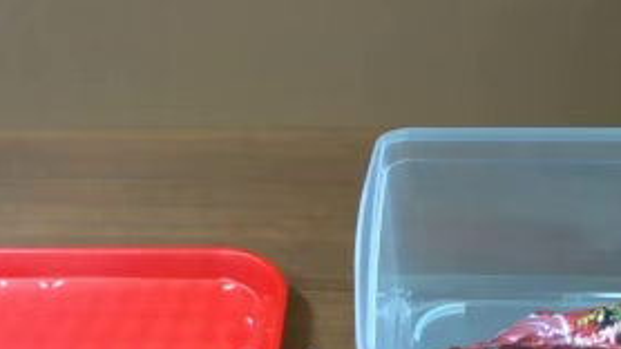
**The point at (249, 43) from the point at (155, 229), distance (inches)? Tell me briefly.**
Approximately 7.4in.

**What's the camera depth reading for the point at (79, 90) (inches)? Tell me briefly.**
The depth is 25.5in.

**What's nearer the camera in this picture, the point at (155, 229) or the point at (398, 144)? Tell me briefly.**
I'd say the point at (398, 144).

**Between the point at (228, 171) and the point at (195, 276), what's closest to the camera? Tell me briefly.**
The nearer one is the point at (195, 276).

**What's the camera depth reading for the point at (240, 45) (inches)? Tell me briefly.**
23.9in or so.

